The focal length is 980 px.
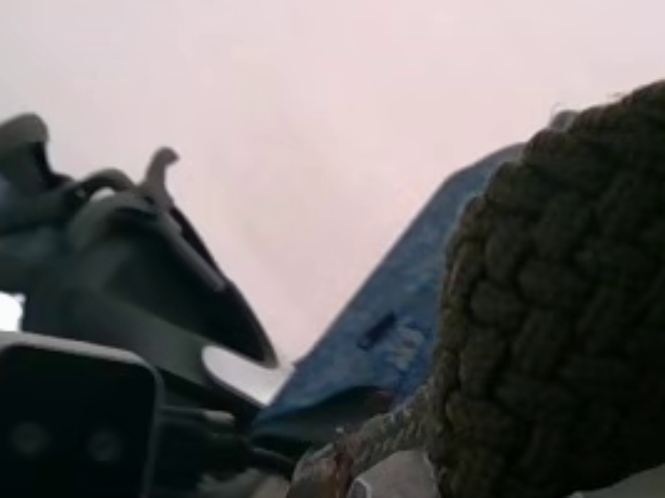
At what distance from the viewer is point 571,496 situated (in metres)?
0.081

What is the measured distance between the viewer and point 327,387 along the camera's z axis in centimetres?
74.6

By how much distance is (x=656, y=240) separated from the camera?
75mm

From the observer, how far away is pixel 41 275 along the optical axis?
936mm

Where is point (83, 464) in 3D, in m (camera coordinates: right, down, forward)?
(-0.056, 0.049, 0.222)

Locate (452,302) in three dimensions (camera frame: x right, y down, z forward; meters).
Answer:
(0.011, 0.005, 0.085)

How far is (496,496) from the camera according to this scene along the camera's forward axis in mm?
80

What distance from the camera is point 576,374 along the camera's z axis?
0.254 ft

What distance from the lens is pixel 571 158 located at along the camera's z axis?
8.0 centimetres

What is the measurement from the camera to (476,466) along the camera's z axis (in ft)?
0.265

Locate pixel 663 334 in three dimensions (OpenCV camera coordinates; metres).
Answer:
(0.026, 0.007, 0.076)

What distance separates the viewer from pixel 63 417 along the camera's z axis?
0.222 m
